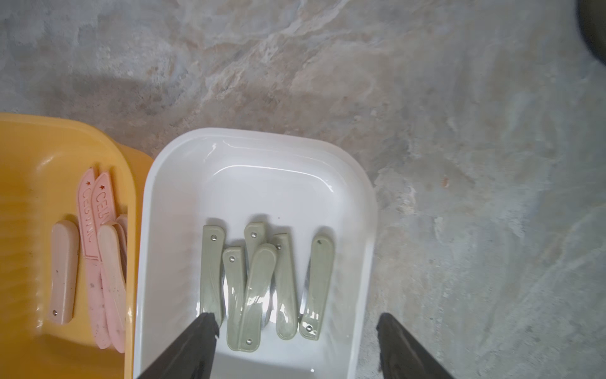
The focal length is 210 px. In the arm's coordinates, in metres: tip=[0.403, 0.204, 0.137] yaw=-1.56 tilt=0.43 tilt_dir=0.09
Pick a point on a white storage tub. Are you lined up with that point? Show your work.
White storage tub: at (228, 178)
Spot straight below the gripper: (300, 248)
Error right in the picture ≈ -0.073 m
Error up in the picture ≈ 0.066 m
Picture right, in the arm's axes = (cos(yaw), sin(yaw)) = (cos(-1.56), sin(-1.56)) = (0.011, -1.000)
Picture up, in the arm's axes = (-sin(yaw), cos(yaw)) = (1.000, 0.011)
Move = error right × picture right + error up × picture up = -0.073 × (0.011, -1.000) + 0.066 × (1.000, 0.011) = (0.065, 0.074) m
Goal = tip + move = (0.403, 0.204) + (0.065, 0.074) = (0.468, 0.278) m
Length of the move = √(0.065² + 0.074²) = 0.098 m
Lined up (within 0.02 m)? 0.098 ≥ 0.02, so no
